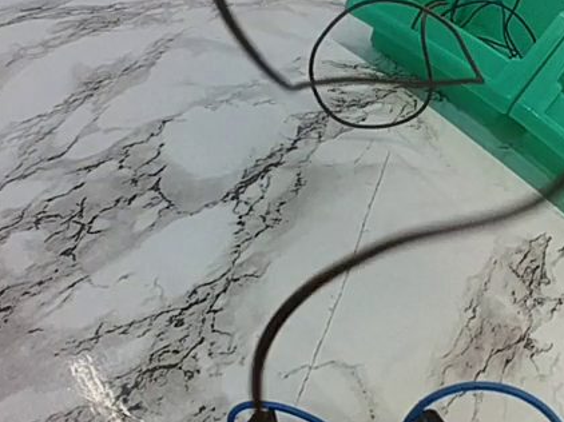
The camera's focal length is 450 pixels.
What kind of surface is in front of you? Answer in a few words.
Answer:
A white and grey marble-patterned surface
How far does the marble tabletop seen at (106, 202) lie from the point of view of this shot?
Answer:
15.5 cm
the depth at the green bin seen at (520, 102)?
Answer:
19.7 cm
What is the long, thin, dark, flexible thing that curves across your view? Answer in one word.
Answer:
Cable
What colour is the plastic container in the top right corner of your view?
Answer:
The plastic container is green.
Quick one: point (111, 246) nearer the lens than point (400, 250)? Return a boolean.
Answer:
True
